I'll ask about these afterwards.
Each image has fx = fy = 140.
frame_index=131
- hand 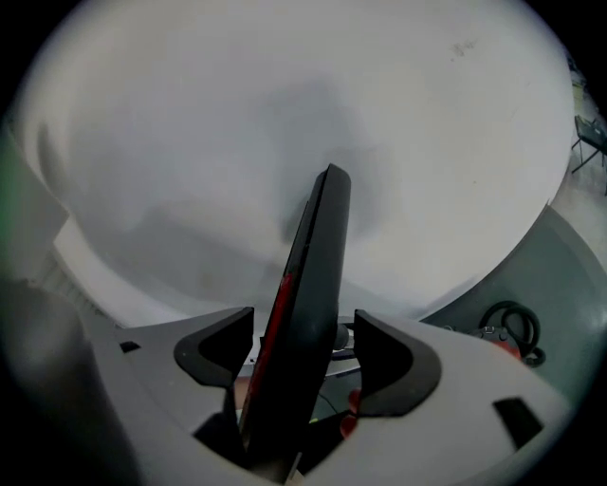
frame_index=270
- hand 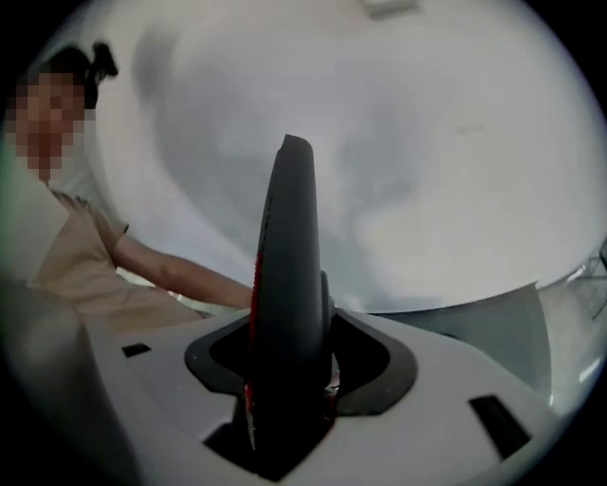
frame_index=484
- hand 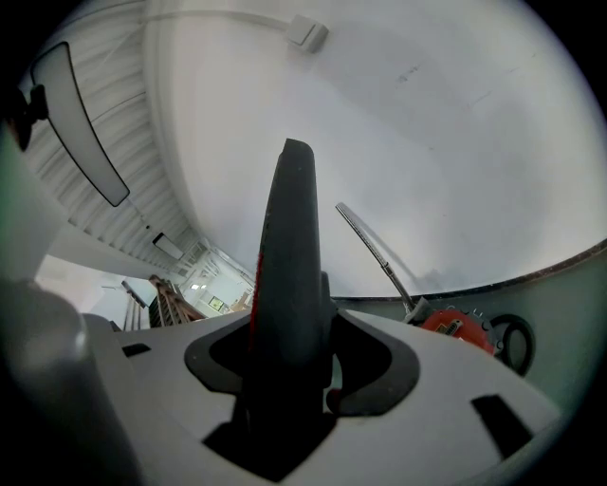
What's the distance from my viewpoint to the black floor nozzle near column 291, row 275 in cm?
9.1 centimetres

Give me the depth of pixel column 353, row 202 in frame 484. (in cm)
54.9 centimetres

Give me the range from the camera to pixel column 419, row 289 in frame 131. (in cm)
30.7 centimetres

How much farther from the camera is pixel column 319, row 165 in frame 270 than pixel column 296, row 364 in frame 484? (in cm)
20.0 centimetres

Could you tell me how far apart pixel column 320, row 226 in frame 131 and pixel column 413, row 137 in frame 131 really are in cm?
13.6 centimetres

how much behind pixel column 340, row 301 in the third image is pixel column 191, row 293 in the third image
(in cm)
320.4 centimetres

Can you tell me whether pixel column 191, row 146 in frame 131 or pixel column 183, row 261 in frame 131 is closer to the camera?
pixel column 191, row 146 in frame 131

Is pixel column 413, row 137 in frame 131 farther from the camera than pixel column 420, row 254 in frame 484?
no

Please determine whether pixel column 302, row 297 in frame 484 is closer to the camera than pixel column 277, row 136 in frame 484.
yes

